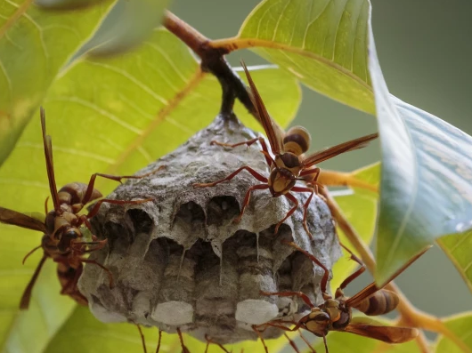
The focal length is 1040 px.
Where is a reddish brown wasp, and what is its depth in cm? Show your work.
Location: (64, 227)
Edge pixels: (43, 109), (62, 292)
Apparent size = √((62 − 43)² + (292 − 109)²) = 184 px
Real size ≈ 2.7 cm
Distance from the camera = focal length × real size ÷ apparent size = 1040 × 2.7 ÷ 184 = 15.3 cm
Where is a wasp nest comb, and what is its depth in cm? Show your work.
Location: (207, 244)
Edge pixels: (85, 266), (333, 228)
Apparent size = √((333 − 85)² + (266 − 228)²) = 251 px
Real size ≈ 3.6 cm
Distance from the camera = focal length × real size ÷ apparent size = 1040 × 3.6 ÷ 251 = 14.9 cm
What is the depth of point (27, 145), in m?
0.169
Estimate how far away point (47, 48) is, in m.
0.151
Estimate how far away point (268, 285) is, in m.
0.143
